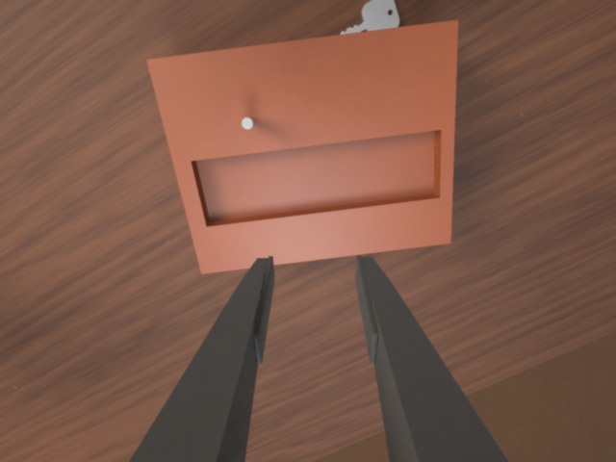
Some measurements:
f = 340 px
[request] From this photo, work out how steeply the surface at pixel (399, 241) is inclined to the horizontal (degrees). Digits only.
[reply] 0
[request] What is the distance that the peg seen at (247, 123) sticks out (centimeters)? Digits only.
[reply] 3
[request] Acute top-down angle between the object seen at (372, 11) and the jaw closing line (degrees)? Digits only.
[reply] 22
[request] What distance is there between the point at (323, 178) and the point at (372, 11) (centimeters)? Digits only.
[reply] 14
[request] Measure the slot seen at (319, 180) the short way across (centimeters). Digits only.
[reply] 5
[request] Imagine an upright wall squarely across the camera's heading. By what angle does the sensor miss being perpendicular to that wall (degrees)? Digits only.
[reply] 20
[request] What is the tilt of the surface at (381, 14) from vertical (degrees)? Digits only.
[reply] 90
